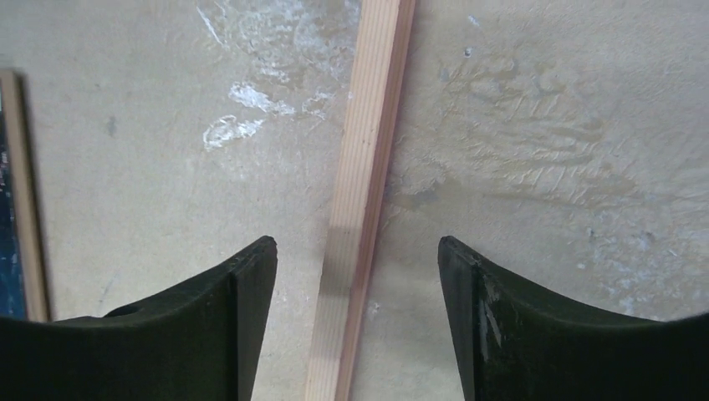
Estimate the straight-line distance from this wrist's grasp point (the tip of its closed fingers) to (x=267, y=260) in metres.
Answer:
0.036

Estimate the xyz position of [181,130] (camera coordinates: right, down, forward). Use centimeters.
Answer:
(-9.0, -3.8, 18.2)

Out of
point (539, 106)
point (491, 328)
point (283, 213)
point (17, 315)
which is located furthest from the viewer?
point (17, 315)

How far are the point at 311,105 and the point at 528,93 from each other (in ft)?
0.320

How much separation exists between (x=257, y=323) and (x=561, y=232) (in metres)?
0.136

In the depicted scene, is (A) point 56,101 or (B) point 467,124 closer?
(B) point 467,124

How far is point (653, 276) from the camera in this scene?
0.529 feet

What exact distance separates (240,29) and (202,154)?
0.207ft

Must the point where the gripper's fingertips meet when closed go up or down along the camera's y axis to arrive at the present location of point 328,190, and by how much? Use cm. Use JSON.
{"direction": "up", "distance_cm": 2.3}

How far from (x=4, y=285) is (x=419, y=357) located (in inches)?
9.25

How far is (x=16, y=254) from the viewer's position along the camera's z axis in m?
0.202

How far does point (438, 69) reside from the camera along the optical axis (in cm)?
16.1

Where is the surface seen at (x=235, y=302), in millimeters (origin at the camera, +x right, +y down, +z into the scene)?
(-35, 27, 101)

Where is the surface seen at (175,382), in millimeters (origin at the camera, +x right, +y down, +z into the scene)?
(-36, 34, 70)

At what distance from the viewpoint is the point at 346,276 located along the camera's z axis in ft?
0.514

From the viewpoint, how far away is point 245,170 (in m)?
0.180

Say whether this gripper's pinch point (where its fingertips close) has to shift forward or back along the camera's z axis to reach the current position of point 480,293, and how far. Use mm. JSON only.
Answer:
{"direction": "back", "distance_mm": 50}

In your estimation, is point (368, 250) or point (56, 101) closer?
point (368, 250)

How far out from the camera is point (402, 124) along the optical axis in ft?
0.547

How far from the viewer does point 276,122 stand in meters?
0.175

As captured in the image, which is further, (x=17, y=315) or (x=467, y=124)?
(x=17, y=315)

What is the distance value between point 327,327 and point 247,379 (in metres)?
0.055

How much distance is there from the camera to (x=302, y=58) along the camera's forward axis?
0.169 metres

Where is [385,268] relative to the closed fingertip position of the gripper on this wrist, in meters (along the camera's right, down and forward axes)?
(0.013, 0.015, 0.028)

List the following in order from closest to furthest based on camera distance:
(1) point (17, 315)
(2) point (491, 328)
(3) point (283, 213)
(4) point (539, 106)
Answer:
(2) point (491, 328) < (4) point (539, 106) < (3) point (283, 213) < (1) point (17, 315)

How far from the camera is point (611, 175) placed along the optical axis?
15.8 cm

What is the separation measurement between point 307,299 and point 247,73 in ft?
0.377
